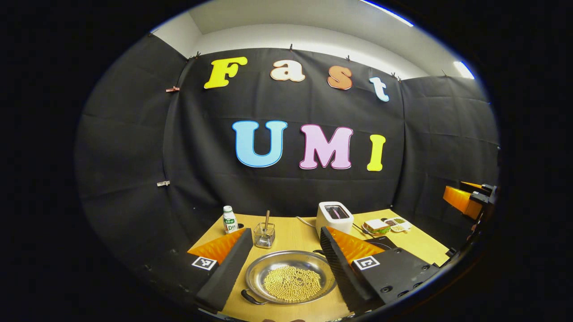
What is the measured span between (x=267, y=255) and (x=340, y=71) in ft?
4.399

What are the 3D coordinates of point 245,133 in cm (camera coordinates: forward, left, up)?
(83.4, 24.5, 21.0)

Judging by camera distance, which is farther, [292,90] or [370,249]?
[292,90]

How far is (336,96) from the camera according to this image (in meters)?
0.855

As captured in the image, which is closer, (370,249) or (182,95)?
(370,249)

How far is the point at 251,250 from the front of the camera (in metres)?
0.483

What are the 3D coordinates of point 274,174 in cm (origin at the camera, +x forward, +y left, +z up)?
(86.0, 7.2, -7.5)

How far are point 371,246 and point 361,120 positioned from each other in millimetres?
1004

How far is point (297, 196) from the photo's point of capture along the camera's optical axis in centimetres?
86.6

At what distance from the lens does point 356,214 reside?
2.570ft

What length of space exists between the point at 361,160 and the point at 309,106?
537 millimetres

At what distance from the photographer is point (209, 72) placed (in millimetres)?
772

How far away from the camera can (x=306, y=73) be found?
832 mm

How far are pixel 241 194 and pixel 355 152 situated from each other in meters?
0.801

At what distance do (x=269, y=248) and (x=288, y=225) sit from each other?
0.236 metres

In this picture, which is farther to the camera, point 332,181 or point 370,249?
point 332,181

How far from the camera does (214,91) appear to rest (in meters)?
0.798

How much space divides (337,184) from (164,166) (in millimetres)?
1209

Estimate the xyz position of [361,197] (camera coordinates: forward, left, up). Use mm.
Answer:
(901, -546, -283)

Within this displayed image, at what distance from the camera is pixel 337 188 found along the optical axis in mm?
882

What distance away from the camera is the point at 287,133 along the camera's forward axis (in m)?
0.859
